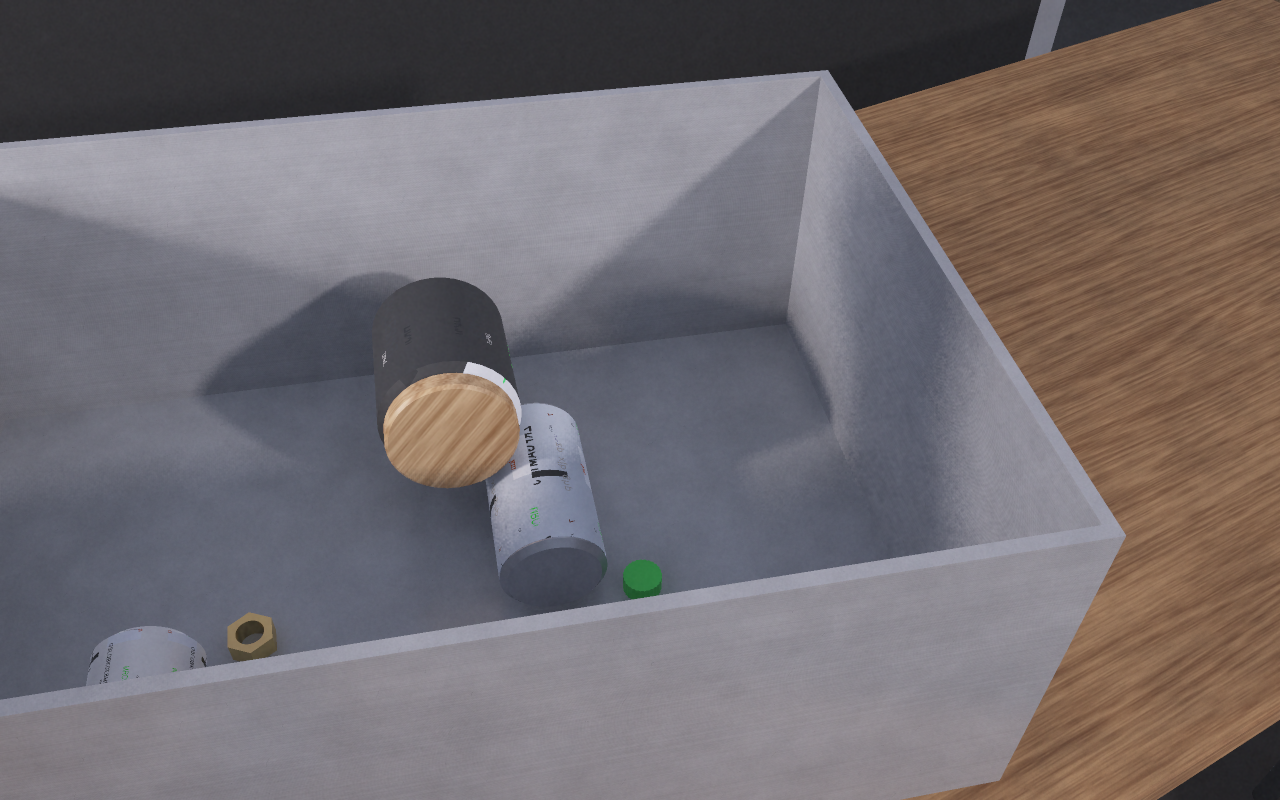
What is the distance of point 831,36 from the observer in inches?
58.67

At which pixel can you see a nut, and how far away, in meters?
(250, 628), 0.678 meters

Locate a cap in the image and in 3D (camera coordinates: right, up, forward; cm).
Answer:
(642, 579), at (0.2, -11.2, 70.1)

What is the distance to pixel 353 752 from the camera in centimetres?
46.9

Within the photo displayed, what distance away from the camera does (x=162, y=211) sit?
715 mm

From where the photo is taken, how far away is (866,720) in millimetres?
542

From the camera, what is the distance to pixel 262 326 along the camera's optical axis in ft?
2.60

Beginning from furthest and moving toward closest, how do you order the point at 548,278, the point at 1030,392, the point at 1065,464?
the point at 548,278
the point at 1030,392
the point at 1065,464

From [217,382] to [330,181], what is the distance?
195mm

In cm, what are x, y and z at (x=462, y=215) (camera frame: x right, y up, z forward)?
(-12.1, 12.6, 76.2)

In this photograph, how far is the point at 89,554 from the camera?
723mm

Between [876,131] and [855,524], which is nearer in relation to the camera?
[855,524]

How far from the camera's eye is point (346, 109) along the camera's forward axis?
1.21 meters

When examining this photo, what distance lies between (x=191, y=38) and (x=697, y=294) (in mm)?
593

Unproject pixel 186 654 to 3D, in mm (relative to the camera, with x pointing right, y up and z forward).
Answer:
(-250, -141, 618)

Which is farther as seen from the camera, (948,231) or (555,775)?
(948,231)

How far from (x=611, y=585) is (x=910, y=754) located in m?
0.22

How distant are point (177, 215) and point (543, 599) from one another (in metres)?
0.34

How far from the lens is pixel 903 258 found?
64.6cm
